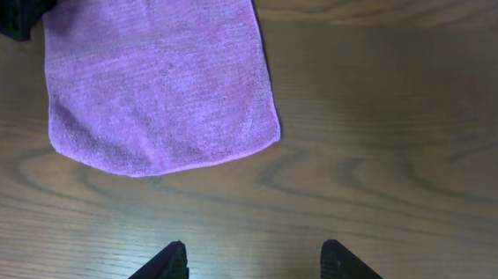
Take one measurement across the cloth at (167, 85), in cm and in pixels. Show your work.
Physical size ≈ 29.9 cm
Opposite edges: (47, 90), (268, 82)
Apparent size = √((268 - 47)² + (90 - 82)²) = 221 px
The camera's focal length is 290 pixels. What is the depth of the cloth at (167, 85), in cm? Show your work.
Depth = focal length × physical size / apparent size = 290 × 29.9 / 221 = 39.2 cm
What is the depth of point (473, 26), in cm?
36.8
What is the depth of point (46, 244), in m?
0.352
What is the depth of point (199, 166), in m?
0.356
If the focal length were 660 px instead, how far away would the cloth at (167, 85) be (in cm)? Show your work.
Depth = focal length × physical size / apparent size = 660 × 29.9 / 221 = 89.3 cm
